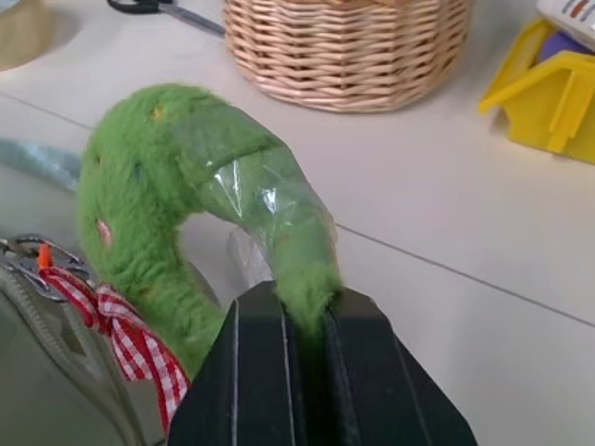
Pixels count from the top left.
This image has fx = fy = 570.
Comparing how far the spot at pixel (321, 110) and the spot at pixel (426, 334) are from the camera, the nearer is the spot at pixel (426, 334).
Of the spot at pixel (562, 108) and the spot at pixel (475, 103), the camera is closer to the spot at pixel (562, 108).
The range from the camera to the spot at pixel (399, 124) is 17 inches.
The photo places the spot at pixel (345, 78) at a depth of 16 inches.
In this image, the depth of the spot at pixel (328, 111) is roughly 17 inches.
